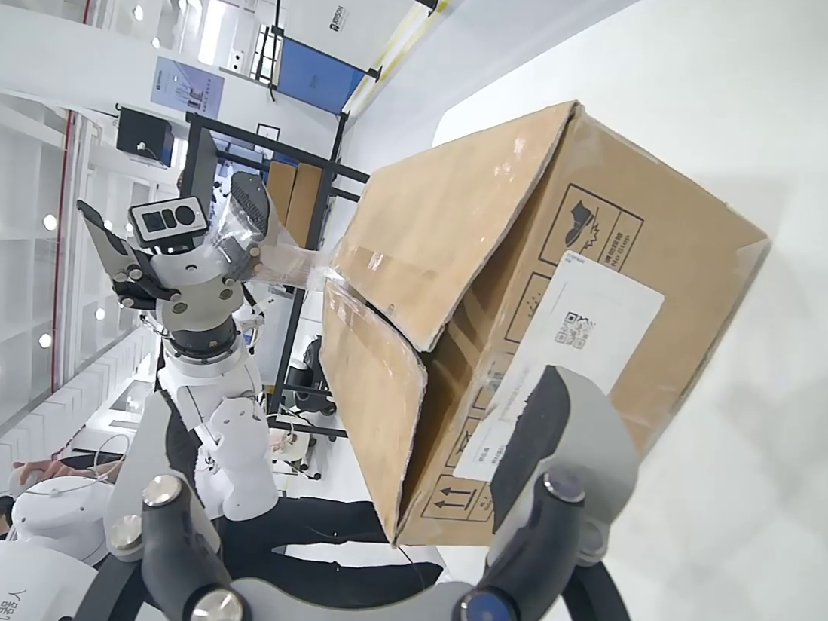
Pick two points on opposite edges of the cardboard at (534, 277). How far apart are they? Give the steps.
Physical size: about 23.9 cm
Edges: (377, 508), (627, 142)
Size in pixels = sqrt((627 - 377)^2 + (508 - 142)^2) = 443 px
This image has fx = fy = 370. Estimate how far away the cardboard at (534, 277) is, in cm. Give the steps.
Distance from the camera = focal length * physical size / size in pixels = 370 * 23.9 / 443 = 20.0 cm
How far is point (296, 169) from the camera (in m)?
0.922
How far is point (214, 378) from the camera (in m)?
0.354
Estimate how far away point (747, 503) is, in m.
0.192
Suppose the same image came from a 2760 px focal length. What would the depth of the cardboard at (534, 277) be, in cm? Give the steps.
Distance from the camera = focal length * physical size / size in pixels = 2760 * 23.9 / 443 = 148.9 cm
